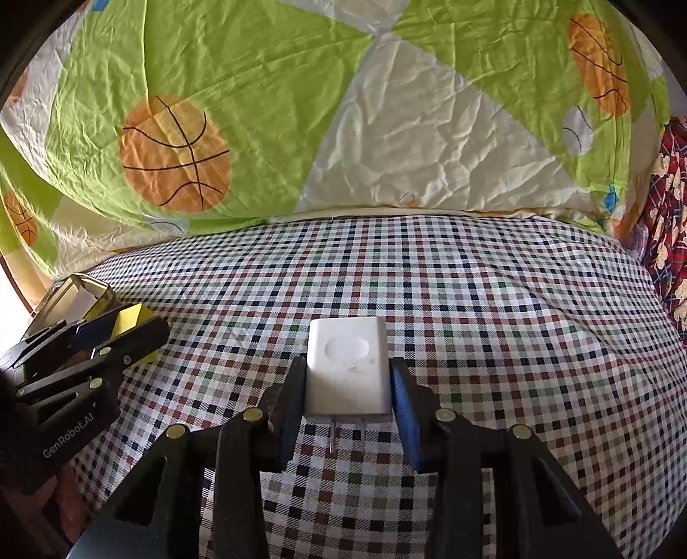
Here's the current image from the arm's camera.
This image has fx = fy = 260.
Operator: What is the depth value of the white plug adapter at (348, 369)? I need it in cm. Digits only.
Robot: 10.7
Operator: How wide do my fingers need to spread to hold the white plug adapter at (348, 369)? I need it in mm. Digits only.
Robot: 35
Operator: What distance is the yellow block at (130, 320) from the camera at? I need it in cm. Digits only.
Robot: 12.2
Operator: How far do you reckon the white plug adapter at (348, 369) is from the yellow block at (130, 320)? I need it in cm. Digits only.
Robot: 13.5
